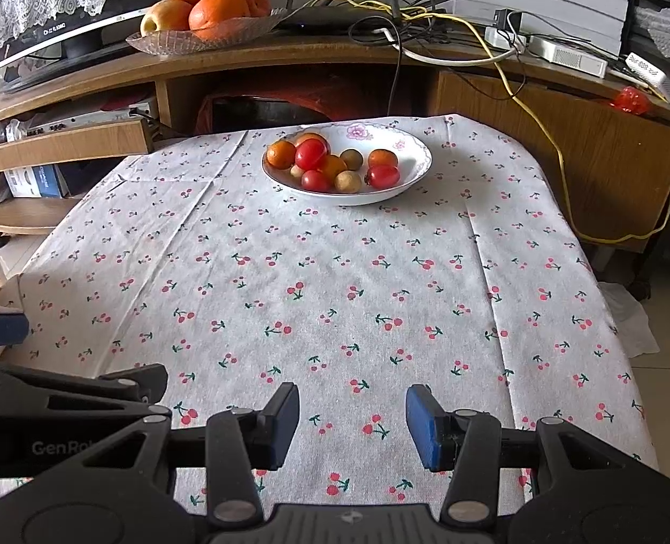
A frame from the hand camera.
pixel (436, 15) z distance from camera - 0.492m
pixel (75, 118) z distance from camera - 0.562m
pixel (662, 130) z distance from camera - 0.433m
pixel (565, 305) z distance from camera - 0.287m
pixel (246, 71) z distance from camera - 0.630m
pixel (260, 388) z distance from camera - 0.251m
